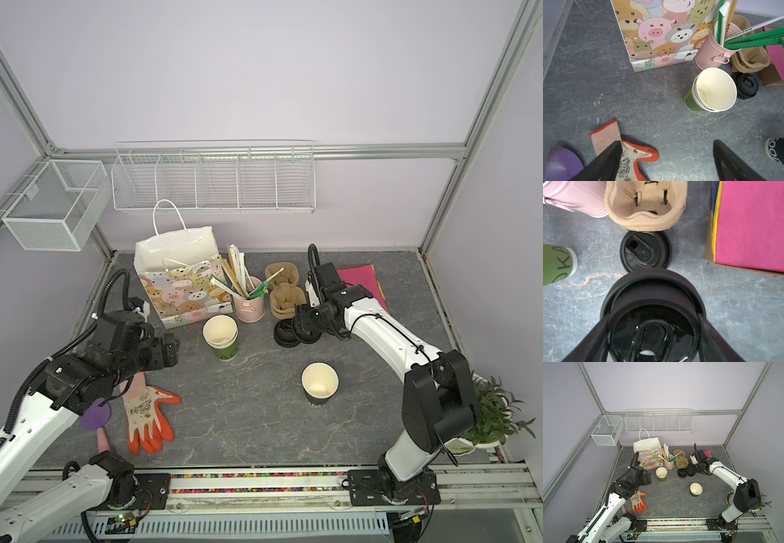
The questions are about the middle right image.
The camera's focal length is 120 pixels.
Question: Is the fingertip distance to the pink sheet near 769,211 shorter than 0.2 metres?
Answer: Yes

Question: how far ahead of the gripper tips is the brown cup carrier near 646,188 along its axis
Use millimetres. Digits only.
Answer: 147

